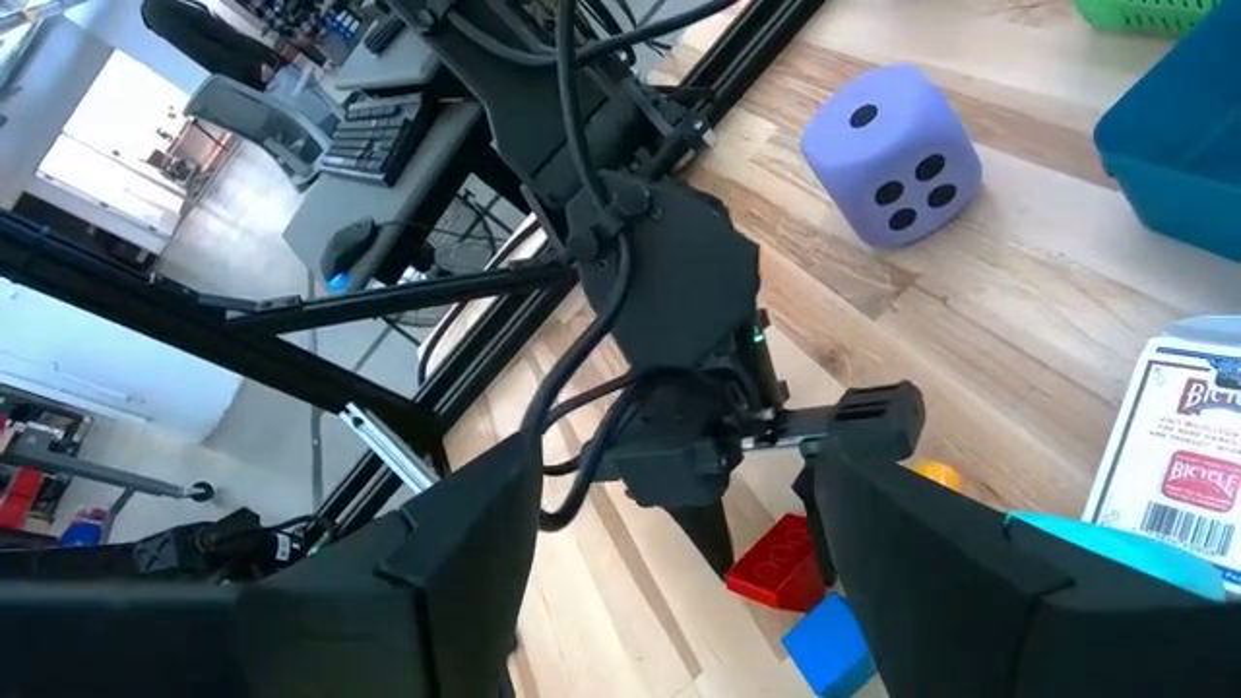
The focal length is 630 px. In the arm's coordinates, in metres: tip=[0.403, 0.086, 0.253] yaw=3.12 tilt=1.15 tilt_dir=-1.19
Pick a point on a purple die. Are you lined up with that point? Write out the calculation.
Purple die: pixel (889, 154)
Spot straight below the gripper: (1049, 672)
Offset right in the picture ≈ 0.028 m (as if seen from straight overhead; perspective puts the point's pixel left of the landing spot)
Offset up in the picture ≈ 0.250 m
Picture right, in the arm's axes = (cos(yaw), sin(yaw)) = (cos(3.12), sin(3.12)) = (-1.000, 0.022)
Picture up, in the arm's axes = (-sin(yaw), cos(yaw)) = (-0.022, -1.000)
Move = offset right × picture right + offset up × picture up = 0.028 × (-1.000, 0.022) + 0.250 × (-0.022, -1.000) = (-0.034, -0.249) m
New position = tip + move = (0.403, 0.086) + (-0.034, -0.249) = (0.369, -0.163) m
Length of the move = √((-0.034)² + (-0.249)²) = 0.251 m
Lined up (within 0.02 m)? 0.251 ≥ 0.02, so no
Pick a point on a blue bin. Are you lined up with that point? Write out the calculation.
Blue bin: pixel (1170, 128)
Spot straight below the gripper: (1049, 672)
Offset right in the picture ≈ 0.140 m
Offset up in the picture ≈ 0.220 m
Picture right, in the arm's axes = (cos(yaw), sin(yaw)) = (cos(3.12), sin(3.12)) = (-1.000, 0.022)
Picture up, in the arm's axes = (-sin(yaw), cos(yaw)) = (-0.022, -1.000)
Move = offset right × picture right + offset up × picture up = 0.140 × (-1.000, 0.022) + 0.220 × (-0.022, -1.000) = (-0.145, -0.217) m
New position = tip + move = (0.403, 0.086) + (-0.145, -0.217) = (0.258, -0.131) m
Length of the move = √((-0.145)² + (-0.217)²) = 0.261 m
Lined up (within 0.02 m)? 0.261 ≥ 0.02, so no
